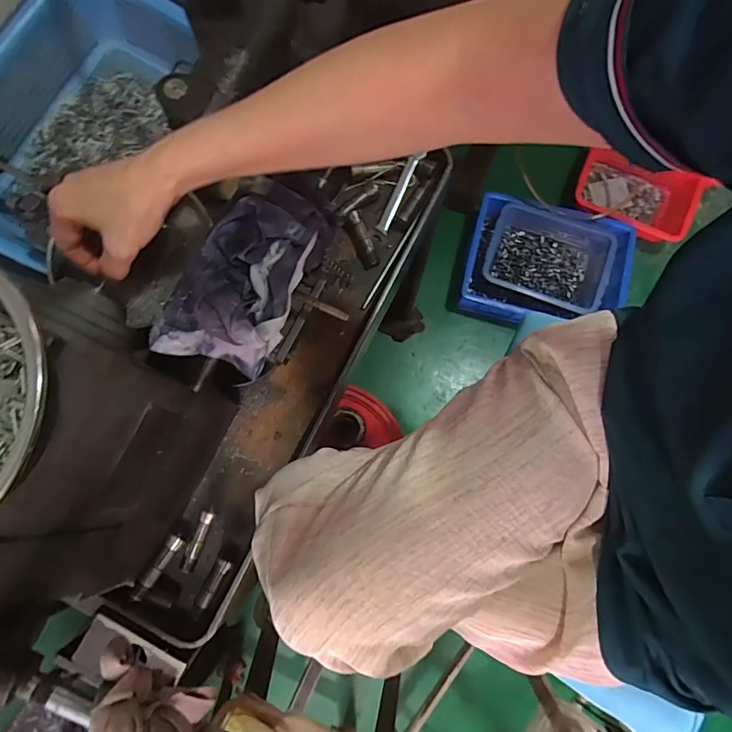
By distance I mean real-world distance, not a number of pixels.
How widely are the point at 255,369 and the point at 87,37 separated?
525mm

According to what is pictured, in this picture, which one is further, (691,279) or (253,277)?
(253,277)

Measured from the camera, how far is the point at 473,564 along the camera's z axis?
33.2 cm

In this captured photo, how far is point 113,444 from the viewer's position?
0.38 meters

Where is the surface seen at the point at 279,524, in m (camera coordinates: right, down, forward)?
(-0.073, 0.134, 0.384)

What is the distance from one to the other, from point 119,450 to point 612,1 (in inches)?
16.91

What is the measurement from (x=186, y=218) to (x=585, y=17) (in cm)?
35.1

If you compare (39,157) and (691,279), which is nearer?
(691,279)

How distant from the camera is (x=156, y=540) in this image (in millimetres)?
522

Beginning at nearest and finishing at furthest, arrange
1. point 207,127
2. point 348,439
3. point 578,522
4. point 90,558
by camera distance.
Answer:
point 207,127
point 578,522
point 90,558
point 348,439

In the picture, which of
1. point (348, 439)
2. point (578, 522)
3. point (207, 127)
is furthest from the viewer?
point (348, 439)

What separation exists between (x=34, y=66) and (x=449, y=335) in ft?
3.28

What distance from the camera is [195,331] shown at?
0.36 m

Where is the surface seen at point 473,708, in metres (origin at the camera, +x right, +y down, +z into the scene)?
(0.275, 0.875, 1.161)

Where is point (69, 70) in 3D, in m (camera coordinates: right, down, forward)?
(-0.377, -0.376, 0.580)

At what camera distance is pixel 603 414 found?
0.35 metres

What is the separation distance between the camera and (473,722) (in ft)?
3.77

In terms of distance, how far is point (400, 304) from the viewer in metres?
1.22

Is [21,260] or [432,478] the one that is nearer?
[432,478]

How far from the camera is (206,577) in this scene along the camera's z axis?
0.53 m

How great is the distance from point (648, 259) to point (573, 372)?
1.10m

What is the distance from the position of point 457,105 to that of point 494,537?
0.29 meters

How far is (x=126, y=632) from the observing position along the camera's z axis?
1.625 feet
